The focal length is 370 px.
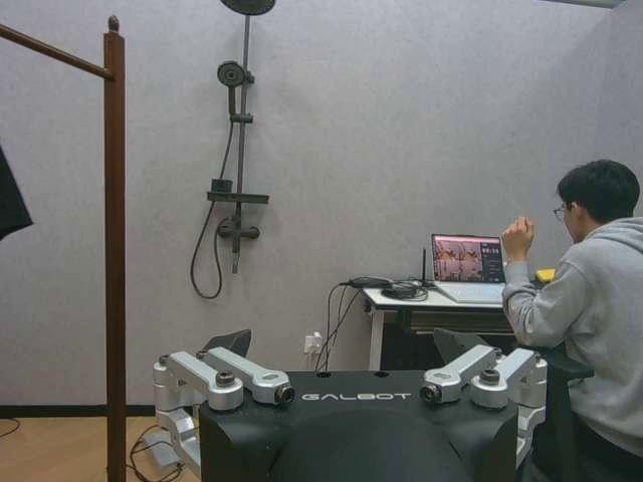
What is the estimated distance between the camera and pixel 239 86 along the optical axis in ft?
5.297

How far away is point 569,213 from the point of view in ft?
3.510

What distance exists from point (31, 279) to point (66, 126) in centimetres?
70.8

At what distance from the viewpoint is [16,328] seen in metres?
1.635

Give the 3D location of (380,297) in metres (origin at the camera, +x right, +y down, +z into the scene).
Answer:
(0.260, 0.234, 1.417)

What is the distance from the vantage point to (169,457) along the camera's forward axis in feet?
4.599

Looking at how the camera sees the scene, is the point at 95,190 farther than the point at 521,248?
Yes

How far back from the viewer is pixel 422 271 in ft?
5.942

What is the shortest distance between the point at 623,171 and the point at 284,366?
1.515 meters

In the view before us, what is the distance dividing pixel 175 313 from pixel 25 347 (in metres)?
0.690

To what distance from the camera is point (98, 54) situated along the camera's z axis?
1.559m

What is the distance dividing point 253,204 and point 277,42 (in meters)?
0.740

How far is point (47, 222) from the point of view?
1.603m

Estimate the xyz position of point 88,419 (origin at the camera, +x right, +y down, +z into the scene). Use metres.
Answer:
(-1.045, 0.847, 1.671)

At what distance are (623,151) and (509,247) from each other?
1142mm

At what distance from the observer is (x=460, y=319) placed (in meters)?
1.403

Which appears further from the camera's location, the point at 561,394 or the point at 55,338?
the point at 55,338

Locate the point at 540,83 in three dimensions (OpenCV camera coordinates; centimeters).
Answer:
(113.5, -77.1, 179.8)

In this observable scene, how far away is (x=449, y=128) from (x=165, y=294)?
1.577m

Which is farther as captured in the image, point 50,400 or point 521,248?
point 50,400

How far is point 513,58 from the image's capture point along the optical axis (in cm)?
177.0
